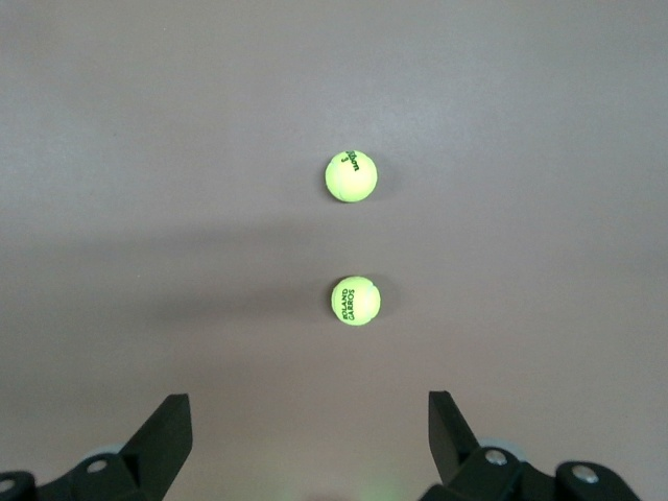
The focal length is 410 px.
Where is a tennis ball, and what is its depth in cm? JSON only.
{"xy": [351, 174], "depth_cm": 50.9}
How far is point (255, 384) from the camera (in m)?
0.630
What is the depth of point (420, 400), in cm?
64.1
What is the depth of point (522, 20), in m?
0.531
